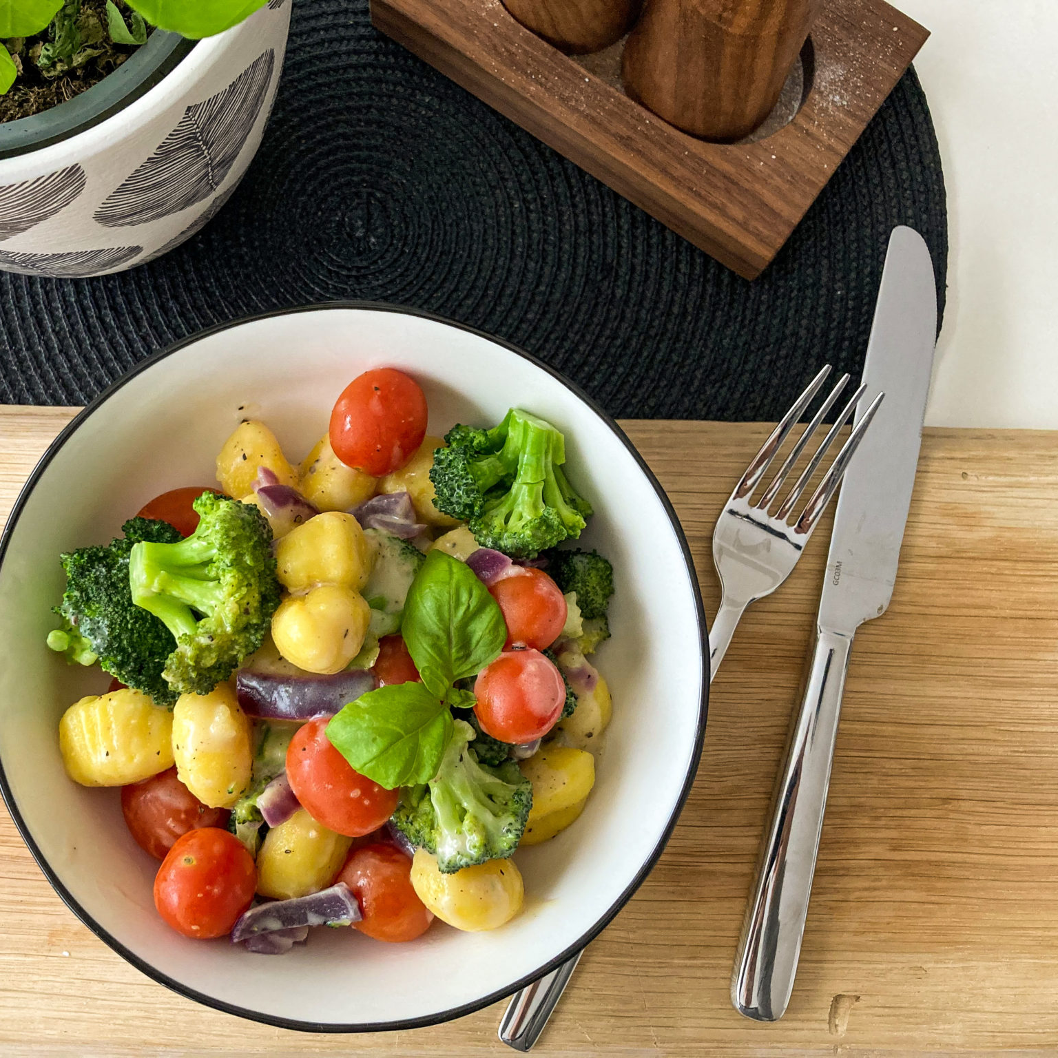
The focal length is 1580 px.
Compute the depth of the golden gnocchi piece at [213, 745] in camera coordinates. -> 0.413 m.
Now find how far the golden gnocchi piece at [213, 745] is from the broccoli floret at [210, 592]. -> 0.040 m.
Could you tell me how far apart the white ceramic bowl at [296, 406] and pixel [955, 720] really are? -> 0.221 m.
So how far is pixel [485, 842] from the stainless steel knife at [844, 617]? -> 0.143 m.
Need to know the nearer one: the stainless steel knife or the cherry tomato at [334, 784]. -> The cherry tomato.
